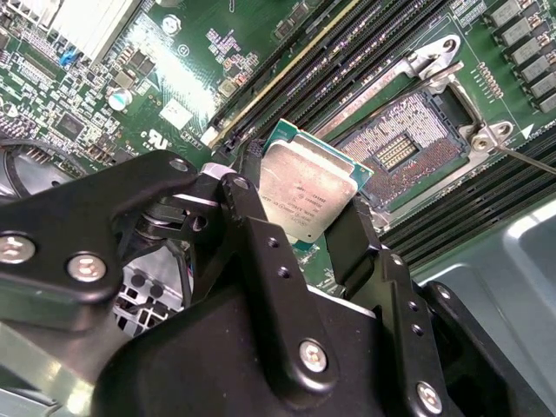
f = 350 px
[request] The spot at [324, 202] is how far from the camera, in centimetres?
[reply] 15
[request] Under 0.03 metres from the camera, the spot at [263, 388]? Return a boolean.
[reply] False
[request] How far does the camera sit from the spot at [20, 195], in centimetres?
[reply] 19
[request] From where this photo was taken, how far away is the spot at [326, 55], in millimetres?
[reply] 153
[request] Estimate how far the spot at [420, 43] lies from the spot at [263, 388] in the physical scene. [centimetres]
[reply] 15
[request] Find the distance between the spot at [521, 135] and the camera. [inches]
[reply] 7
